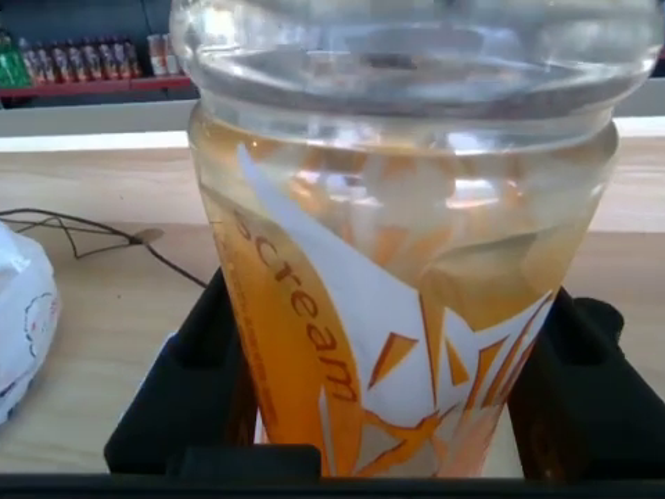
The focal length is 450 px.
Q: The surface at (631, 416) — depth (inches)? Reply in plain English.
A: Measured from the camera, the surface at (631, 416) is 2.7 in away.
Q: From this vantage point, how far off is the surface at (78, 318) (inches)? Reply in plain English.
A: The camera sees the surface at (78, 318) at a depth of 20.1 in.
Q: Please tell me whether the surface at (31, 322) or the surface at (38, 197) is farther from the camera. Reply in plain English.
A: Between the surface at (38, 197) and the surface at (31, 322), the one that lies farther from the camera is the surface at (38, 197).
Q: Depth reading at the surface at (593, 258) (inches)? Reply in plain English.
A: The surface at (593, 258) has a depth from the camera of 19.5 in.
